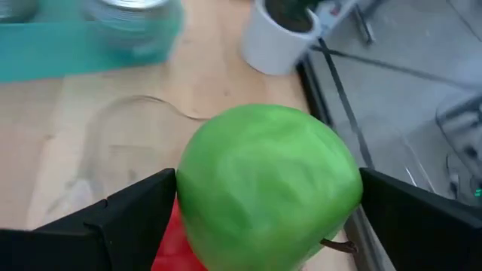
how far is the green apple @ (268, 184) away from the gripper tips
Reply in plain English.
Distance from the claw tips to the green apple @ (268, 184) is estimated at 0.033 metres.
